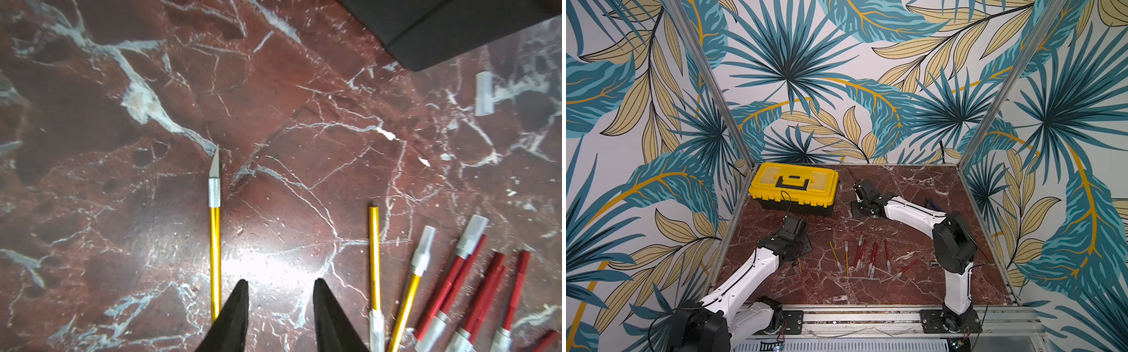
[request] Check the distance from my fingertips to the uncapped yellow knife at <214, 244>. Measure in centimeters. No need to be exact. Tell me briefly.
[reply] Around 7 centimeters, I'd say.
